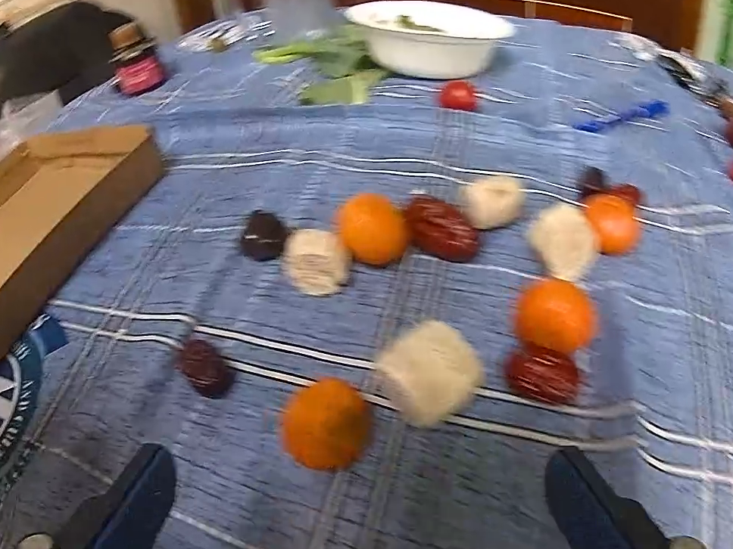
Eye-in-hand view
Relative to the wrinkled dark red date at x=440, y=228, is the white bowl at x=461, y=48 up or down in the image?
Up.
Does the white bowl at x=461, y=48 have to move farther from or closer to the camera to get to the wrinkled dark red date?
Closer.
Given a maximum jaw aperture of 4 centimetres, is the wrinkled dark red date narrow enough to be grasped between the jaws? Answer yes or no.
Yes.
